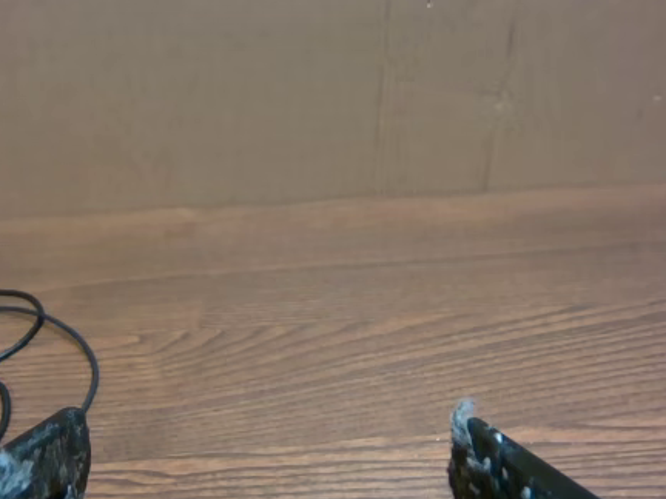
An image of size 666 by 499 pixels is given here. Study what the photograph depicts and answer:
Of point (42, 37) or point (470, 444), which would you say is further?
point (42, 37)

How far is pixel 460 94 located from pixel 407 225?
0.568 feet

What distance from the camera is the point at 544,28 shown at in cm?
59.3

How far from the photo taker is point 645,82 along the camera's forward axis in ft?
2.11

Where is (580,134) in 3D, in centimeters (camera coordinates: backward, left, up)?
(-66.1, -30.4, 14.2)

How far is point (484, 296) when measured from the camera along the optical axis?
0.45m

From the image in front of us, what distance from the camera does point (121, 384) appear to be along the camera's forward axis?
336 mm

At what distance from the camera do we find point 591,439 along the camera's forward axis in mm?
316

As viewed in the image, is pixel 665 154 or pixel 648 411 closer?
pixel 648 411

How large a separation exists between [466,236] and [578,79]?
0.823ft

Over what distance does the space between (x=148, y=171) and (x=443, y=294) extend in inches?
14.46

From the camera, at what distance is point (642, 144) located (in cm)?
68.2

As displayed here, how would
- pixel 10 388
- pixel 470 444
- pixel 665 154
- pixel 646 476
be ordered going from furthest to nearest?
pixel 665 154 > pixel 10 388 > pixel 646 476 > pixel 470 444

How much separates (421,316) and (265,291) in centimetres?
13.5

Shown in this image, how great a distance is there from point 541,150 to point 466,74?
14.6 cm

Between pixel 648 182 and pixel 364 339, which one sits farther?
pixel 648 182

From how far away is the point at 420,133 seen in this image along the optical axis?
62.3 centimetres

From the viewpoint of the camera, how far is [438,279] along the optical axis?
47.2 cm

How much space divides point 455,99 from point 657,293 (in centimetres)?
29.5

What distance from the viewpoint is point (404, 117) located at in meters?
0.61

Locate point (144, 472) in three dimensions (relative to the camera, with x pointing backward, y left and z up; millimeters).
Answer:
(-275, 109, -129)

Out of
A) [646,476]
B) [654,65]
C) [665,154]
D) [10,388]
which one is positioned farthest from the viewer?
[665,154]

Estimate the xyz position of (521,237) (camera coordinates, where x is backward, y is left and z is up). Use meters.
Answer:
(-0.552, -0.196, 0.012)
